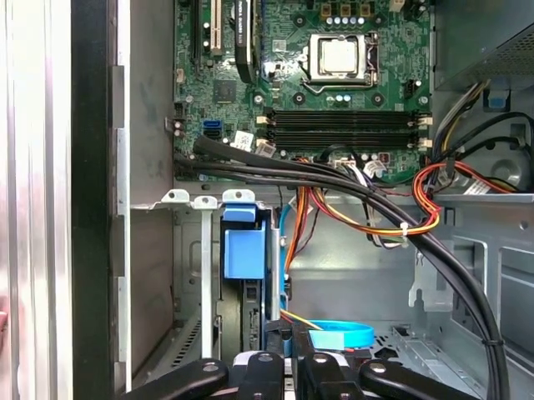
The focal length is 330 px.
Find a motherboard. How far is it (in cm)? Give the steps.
Position in the image: (288, 79)
Edges: (174, 90), (430, 90)
Size in pixels = 430 - 174 = 256 px
Actual size ≈ 24.6 cm
Distance from the camera = focal length * actual size / size in pixels = 330 * 24.6 / 256 = 31.7 cm
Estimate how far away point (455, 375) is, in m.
0.252
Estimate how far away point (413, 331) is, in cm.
32.9
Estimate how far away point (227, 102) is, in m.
0.316
